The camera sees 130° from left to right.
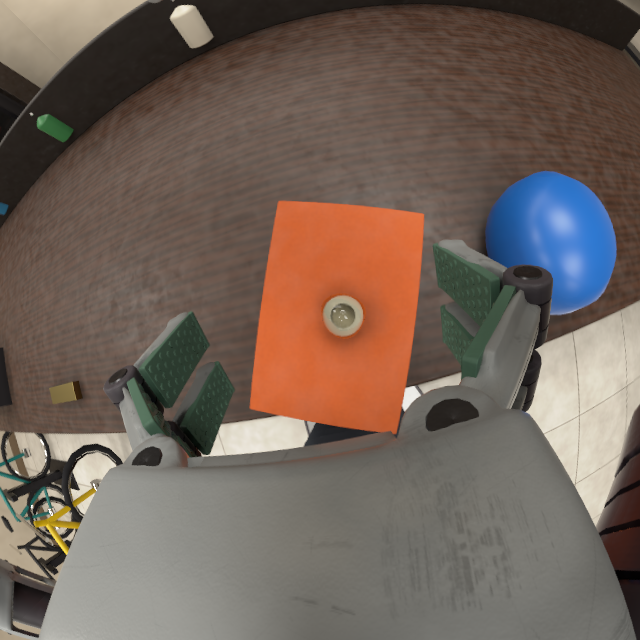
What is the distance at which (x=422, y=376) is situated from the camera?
0.520 meters

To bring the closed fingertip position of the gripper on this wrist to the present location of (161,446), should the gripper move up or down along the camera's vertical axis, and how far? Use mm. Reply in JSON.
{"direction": "down", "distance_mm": 23}

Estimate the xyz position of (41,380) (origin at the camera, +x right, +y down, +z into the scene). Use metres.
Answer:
(-1.099, 0.239, 0.712)

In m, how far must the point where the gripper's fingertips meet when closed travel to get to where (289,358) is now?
0.275

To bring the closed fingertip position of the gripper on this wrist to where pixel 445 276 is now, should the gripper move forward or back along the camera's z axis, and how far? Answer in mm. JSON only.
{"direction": "back", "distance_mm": 23}

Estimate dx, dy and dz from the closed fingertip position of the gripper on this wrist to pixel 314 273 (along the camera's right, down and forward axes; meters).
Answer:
(-0.008, -0.068, 0.264)

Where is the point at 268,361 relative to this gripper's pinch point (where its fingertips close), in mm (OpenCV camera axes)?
(-75, 57, 271)

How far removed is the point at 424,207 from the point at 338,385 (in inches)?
15.73

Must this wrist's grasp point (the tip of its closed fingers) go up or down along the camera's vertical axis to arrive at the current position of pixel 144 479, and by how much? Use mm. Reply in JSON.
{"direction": "down", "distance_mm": 25}

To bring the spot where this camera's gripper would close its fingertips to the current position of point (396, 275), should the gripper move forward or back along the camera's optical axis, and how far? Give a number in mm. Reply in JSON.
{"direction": "forward", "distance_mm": 247}

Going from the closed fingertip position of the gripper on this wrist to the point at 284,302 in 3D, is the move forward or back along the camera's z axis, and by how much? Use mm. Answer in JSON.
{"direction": "forward", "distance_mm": 269}

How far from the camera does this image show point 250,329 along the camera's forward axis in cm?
57.3

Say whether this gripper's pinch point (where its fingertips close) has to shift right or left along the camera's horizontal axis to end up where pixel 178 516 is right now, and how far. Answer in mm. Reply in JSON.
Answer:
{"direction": "left", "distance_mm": 21}

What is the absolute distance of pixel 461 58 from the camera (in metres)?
0.506

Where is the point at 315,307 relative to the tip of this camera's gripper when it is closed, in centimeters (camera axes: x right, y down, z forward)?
(-0.7, -2.0, 26.2)

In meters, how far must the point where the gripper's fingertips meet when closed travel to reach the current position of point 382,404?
0.284

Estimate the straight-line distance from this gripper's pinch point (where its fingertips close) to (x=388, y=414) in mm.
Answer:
292

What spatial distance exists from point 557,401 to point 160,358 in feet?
6.809

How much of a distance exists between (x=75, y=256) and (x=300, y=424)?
4.584ft

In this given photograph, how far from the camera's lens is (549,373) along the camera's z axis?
134.1cm
